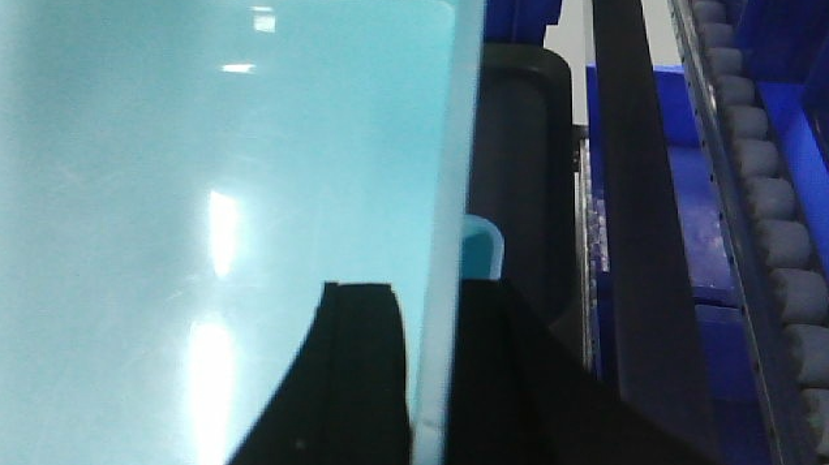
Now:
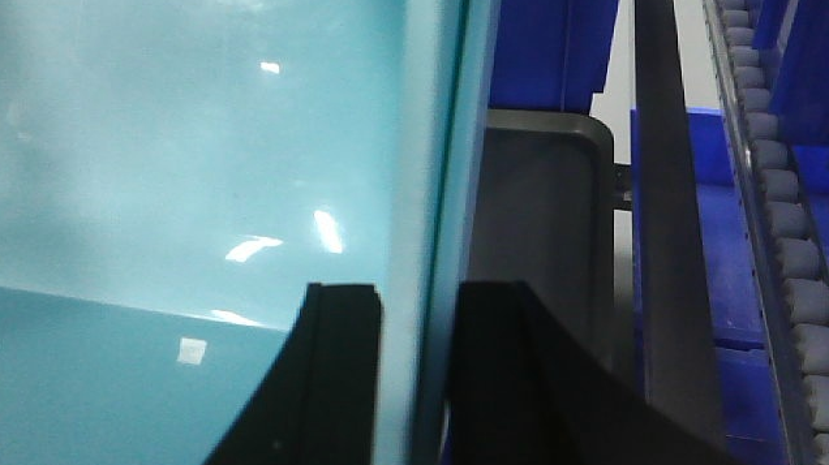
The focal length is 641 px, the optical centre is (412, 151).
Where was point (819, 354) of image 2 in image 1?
[803, 300]
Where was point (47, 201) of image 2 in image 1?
out of view
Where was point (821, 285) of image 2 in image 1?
[800, 227]
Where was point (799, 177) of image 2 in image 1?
[768, 115]
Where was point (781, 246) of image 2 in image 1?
[752, 186]
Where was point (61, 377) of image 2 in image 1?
out of view
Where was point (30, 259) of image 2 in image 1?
out of view
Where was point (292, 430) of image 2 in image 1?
on the gripper
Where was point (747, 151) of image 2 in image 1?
[711, 89]
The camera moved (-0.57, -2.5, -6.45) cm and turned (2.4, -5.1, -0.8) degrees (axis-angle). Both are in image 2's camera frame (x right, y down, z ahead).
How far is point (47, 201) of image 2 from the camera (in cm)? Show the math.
In image 1: out of view, so can't triangulate
Depth ≈ 22.9 cm
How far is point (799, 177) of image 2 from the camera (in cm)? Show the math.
In image 1: (768, 115)
Lens distortion: small
Corrected for the turn = (768, 115) rotated by (-2.4, 5.1, 0.8) degrees = (847, 146)
Parallax in x = 847 - 799 = 48 px
Pixels from centre = 847 - 412 = 435 px
Depth = (focal length × move right - pixels from centre × move ahead) / parallax = (641 × (-0.57) - 435 × (-6.45)) / 48 = (-365.37 - (-2805.75)) / 48 = 2440.38 / 48 = 50.8 cm
